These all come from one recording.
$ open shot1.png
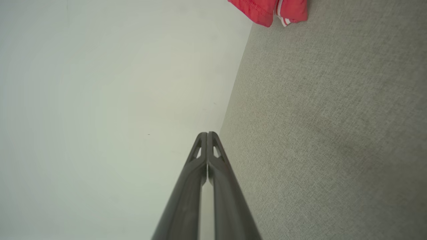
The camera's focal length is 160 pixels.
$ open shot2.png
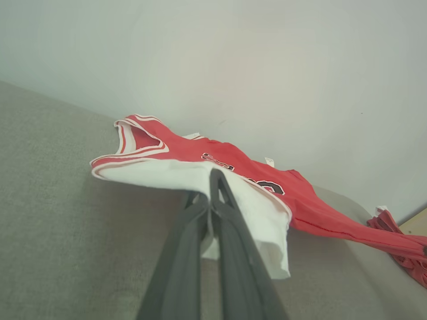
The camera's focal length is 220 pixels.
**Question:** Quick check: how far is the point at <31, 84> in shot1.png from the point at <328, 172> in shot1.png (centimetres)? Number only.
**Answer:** 67.6

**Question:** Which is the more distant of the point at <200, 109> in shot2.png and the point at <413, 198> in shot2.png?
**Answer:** point at <413, 198> in shot2.png

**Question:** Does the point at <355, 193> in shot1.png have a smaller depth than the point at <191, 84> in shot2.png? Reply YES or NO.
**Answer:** YES

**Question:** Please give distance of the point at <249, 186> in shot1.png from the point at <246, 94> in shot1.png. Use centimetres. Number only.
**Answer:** 19.7

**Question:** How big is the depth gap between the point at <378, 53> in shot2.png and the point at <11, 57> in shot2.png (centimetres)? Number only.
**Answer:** 17.5

